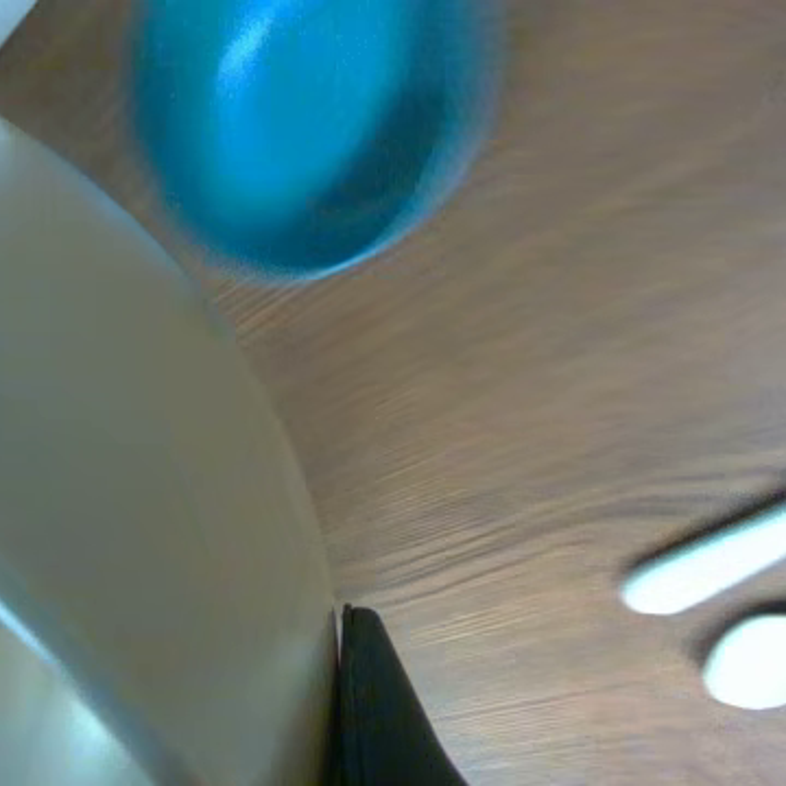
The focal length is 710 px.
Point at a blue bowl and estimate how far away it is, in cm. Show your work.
Location: (313, 99)
Edges: (143, 139), (477, 139)
Size in the image = 477 − 143 = 334 px
Real size ≈ 17.2 cm
Depth = focal length × real size / size in the image = 710 × 17.2 / 334 = 36.6 cm
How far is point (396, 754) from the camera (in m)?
0.060
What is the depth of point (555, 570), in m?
0.348
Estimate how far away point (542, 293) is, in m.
0.324
